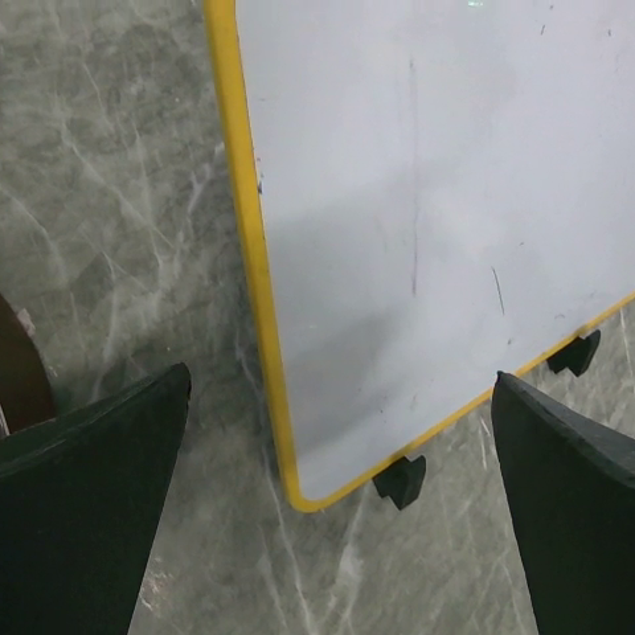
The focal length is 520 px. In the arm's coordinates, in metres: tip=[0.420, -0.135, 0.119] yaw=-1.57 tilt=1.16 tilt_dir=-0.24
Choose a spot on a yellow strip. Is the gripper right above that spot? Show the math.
Yellow strip: at (246, 217)
Spot straight below the gripper: (293, 391)
Offset right in the picture ≈ -0.032 m
Offset up in the picture ≈ 0.041 m
Picture right, in the arm's axes = (cos(yaw), sin(yaw)) = (cos(-1.57), sin(-1.57)) = (0.001, -1.000)
Picture up, in the arm's axes = (-sin(yaw), cos(yaw)) = (1.000, 0.001)
Move = offset right · picture right + offset up · picture up = -0.032 · (0.001, -1.000) + 0.041 · (1.000, 0.001) = (0.041, 0.032) m
Target = tip + move = (0.420, -0.135) + (0.041, 0.032) = (0.461, -0.103) m
Length of the move = √(0.041² + 0.032²) = 0.052 m
Lined up (within 0.02 m)? 0.052 ≥ 0.02, so no
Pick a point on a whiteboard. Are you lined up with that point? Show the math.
Whiteboard: at (461, 172)
Spot straight below the gripper: (293, 391)
Offset right in the picture ≈ 0.045 m
Offset up in the picture ≈ 0.077 m
Picture right, in the arm's axes = (cos(yaw), sin(yaw)) = (cos(-1.57), sin(-1.57)) = (0.001, -1.000)
Picture up, in the arm's axes = (-sin(yaw), cos(yaw)) = (1.000, 0.001)
Move = offset right · picture right + offset up · picture up = 0.045 · (0.001, -1.000) + 0.077 · (1.000, 0.001) = (0.077, -0.045) m
Target = tip + move = (0.420, -0.135) + (0.077, -0.045) = (0.497, -0.180) m
Length of the move = √(0.077² + (-0.045)²) = 0.089 m
Lined up (within 0.02 m)? 0.089 ≥ 0.02, so no
